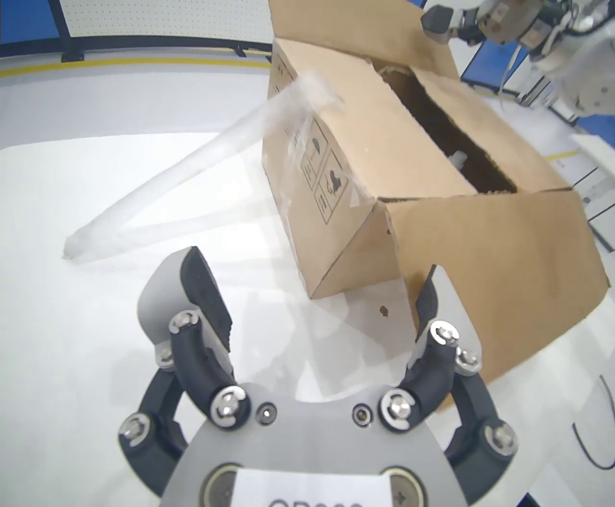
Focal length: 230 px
Need the closer of the brown cardboard box at (x=432, y=158) and the point at (x=171, y=93) to the camera.
the brown cardboard box at (x=432, y=158)

Is the separation between the point at (x=246, y=28) and the camera under 3 metres? Answer yes or no.
yes

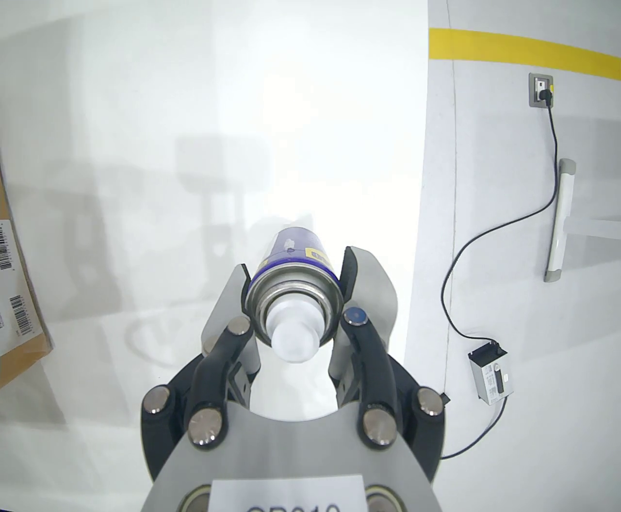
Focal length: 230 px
Need the closer of the point at (x=478, y=420) and the point at (x=440, y=310) to the camera.
the point at (x=440, y=310)

Is the separation between the point at (x=516, y=459) and the camera under 0.6 metres? Answer yes or no.
no

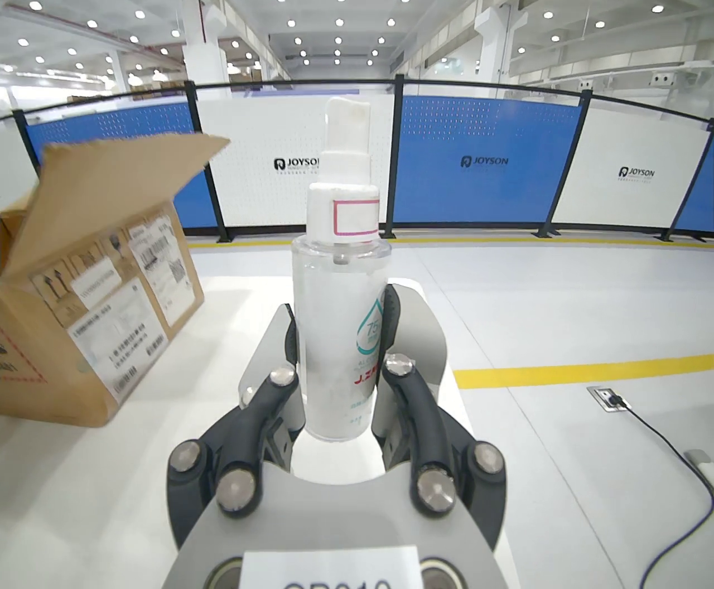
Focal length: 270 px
Need the closer of the point at (x=466, y=288) and the point at (x=406, y=247) to the camera.
the point at (x=466, y=288)

Is the separation between the point at (x=301, y=150) and the camera under 3 metres? Answer yes or no.
yes

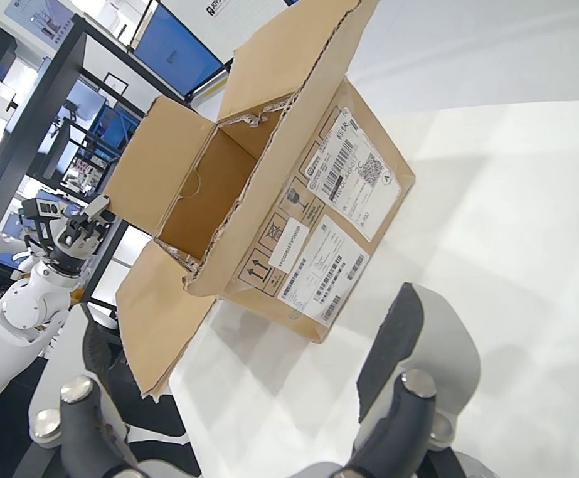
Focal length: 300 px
Need the closer of the point at (x=485, y=268) and the point at (x=477, y=62) to the camera.
the point at (x=485, y=268)

Is the separation between the open cardboard box at (x=337, y=206) and the camera under 0.2 metres? Answer yes or no.
no

